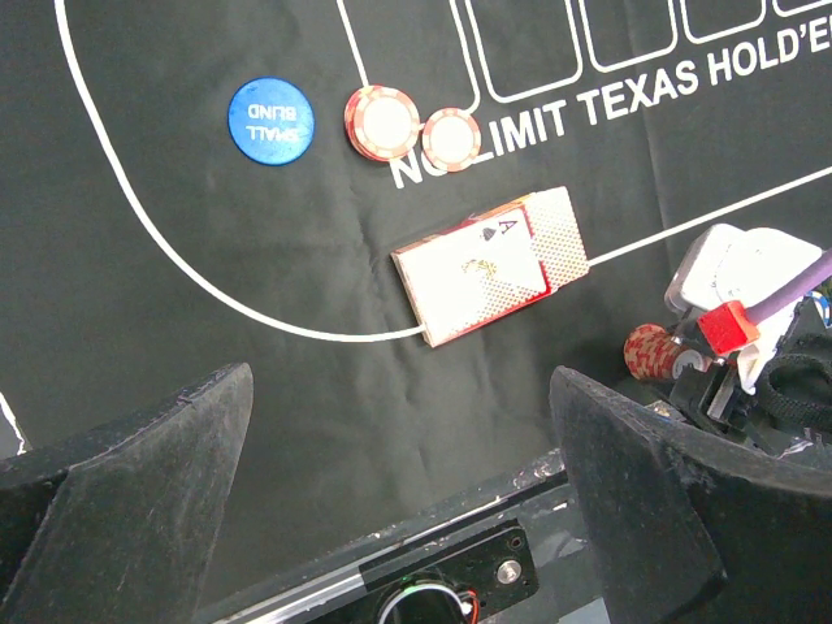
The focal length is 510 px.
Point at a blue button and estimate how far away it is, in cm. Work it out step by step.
Location: (269, 113)
Opposite edges: (271, 77), (271, 164)
Span in the image = 164 − 77 = 87 px
Physical span ≈ 5.0 cm
Distance = focal length × physical span / span in the image = 510 × 5.0 / 87 = 29.3 cm
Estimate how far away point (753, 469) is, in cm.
7.5
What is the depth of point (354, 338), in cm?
34.0
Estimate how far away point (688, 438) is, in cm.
9.1
